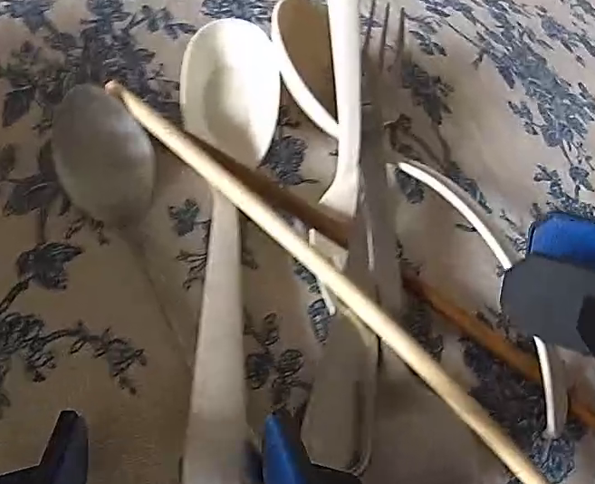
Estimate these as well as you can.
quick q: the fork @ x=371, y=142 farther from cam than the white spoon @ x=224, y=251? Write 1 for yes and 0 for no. 1
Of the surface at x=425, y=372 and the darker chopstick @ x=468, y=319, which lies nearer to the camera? Going with the surface at x=425, y=372.
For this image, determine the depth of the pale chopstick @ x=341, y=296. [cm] That's 14.8 centimeters.
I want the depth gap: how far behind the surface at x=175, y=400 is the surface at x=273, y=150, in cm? About 5.6 centimeters further away.
